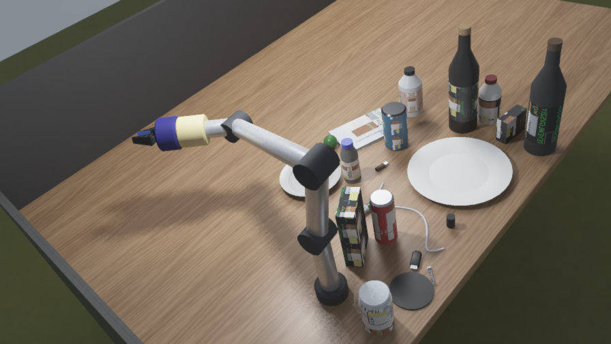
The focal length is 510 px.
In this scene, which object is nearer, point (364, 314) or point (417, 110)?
point (364, 314)

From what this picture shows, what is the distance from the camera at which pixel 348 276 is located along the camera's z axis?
1131 millimetres

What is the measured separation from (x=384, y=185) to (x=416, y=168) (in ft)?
0.30

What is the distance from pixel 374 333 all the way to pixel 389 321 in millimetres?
41

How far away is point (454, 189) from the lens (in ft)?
4.13

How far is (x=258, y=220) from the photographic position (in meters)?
1.31

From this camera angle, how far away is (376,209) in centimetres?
109.7

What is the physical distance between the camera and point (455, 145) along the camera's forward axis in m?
1.37

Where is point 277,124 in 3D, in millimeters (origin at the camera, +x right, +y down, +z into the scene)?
(-86, -148, 1604)

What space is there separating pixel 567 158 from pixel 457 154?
1342 millimetres

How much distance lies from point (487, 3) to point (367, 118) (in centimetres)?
79.9

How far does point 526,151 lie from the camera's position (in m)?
1.31

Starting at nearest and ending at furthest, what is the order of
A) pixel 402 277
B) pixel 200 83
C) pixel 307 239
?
pixel 307 239 < pixel 402 277 < pixel 200 83

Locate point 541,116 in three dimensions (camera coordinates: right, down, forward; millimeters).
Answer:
(557, -131, 1216)

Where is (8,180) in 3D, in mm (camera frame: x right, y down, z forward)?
(-851, 24, 1473)

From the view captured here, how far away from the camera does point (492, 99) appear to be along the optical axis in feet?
4.47

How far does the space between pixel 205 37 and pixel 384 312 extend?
3.949 ft

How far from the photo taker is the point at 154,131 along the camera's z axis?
3.866 ft

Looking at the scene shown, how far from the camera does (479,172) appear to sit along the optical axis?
128.6 centimetres

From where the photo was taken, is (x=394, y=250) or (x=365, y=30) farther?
(x=365, y=30)

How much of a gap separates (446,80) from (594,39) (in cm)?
49.2

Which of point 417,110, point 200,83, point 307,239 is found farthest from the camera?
point 200,83
